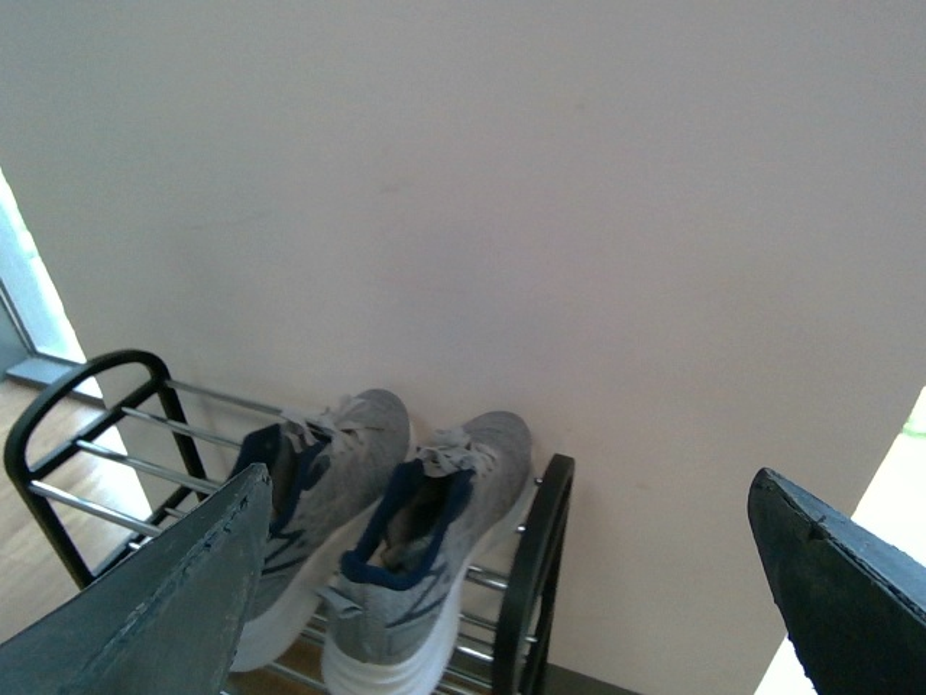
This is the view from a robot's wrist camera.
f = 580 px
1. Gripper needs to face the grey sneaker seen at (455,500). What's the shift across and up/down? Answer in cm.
1 cm to the left; 21 cm down
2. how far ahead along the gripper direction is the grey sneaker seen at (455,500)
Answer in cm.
21 cm
